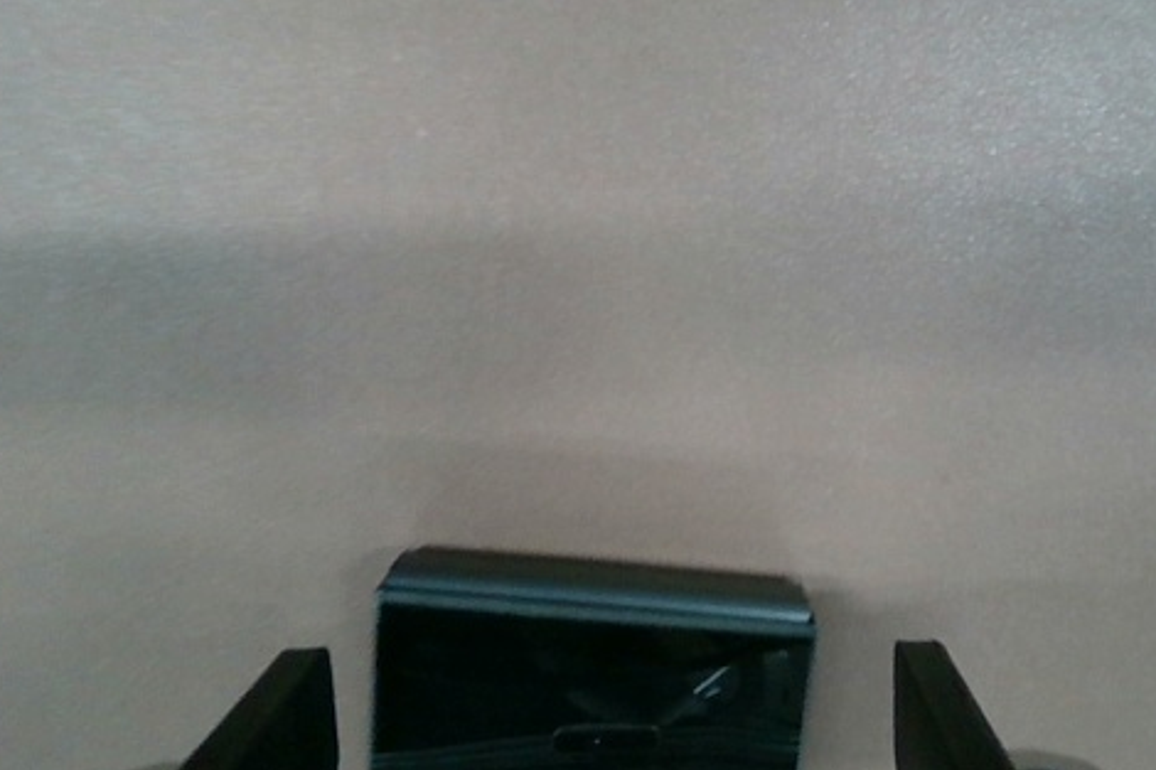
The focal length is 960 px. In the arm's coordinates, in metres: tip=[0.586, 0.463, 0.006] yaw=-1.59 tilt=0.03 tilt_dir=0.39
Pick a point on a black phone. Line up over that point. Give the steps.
Black phone: pixel (591, 731)
Where the gripper would land: (614, 662)
Offset right in the image: about -0.004 m
Offset up in the image: about -0.010 m
Image right, in the arm's axes = (cos(yaw), sin(yaw)) = (cos(-1.59), sin(-1.59)) = (-0.019, -1.000)
Image up, in the arm's axes = (-sin(yaw), cos(yaw)) = (1.000, -0.019)
Move = offset right * image right + offset up * image up = -0.004 * (-0.019, -1.000) + (-0.010) * (1.000, -0.019) = (-0.010, 0.004) m
Target = tip + move = (0.586, 0.463) + (-0.010, 0.004) = (0.576, 0.467) m
Distance to move = sqrt((-0.010)^2 + 0.004^2) = 0.011 m
Lined up before the move (within 0.02 m)? 0.011 < 0.02, so yes
